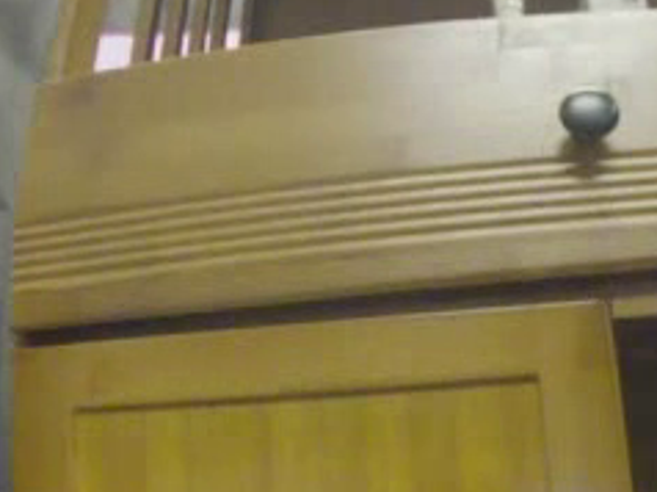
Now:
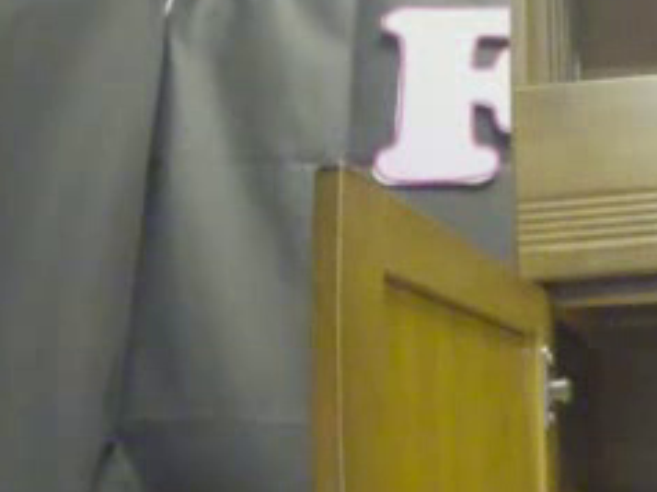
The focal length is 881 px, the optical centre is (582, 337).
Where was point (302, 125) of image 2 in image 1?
out of view
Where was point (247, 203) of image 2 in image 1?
out of view
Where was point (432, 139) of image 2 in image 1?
hidden
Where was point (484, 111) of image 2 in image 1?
hidden
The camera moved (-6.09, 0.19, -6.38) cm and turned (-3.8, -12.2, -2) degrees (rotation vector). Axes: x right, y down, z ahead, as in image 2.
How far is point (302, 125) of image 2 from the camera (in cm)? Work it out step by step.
Match in image 1: out of view, so can't triangulate
Estimated depth ~ 48.7 cm
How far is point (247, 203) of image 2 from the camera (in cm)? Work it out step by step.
Match in image 1: out of view, so can't triangulate
Estimated depth ~ 46.4 cm
